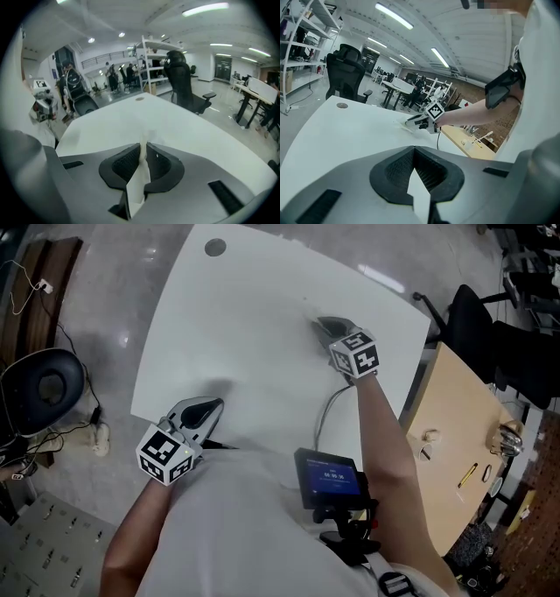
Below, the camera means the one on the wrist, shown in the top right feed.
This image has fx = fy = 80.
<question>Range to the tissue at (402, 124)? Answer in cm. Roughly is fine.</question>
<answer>41 cm or so.</answer>
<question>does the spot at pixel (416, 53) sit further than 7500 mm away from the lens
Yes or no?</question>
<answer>No</answer>
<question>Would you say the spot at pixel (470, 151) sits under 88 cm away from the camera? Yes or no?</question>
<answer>Yes</answer>
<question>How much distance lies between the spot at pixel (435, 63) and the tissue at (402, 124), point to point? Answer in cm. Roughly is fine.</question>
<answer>Roughly 463 cm.</answer>
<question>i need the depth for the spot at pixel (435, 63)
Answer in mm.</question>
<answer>3965 mm, roughly.</answer>
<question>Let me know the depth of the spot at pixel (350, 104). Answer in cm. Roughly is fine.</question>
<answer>Its depth is about 32 cm.</answer>
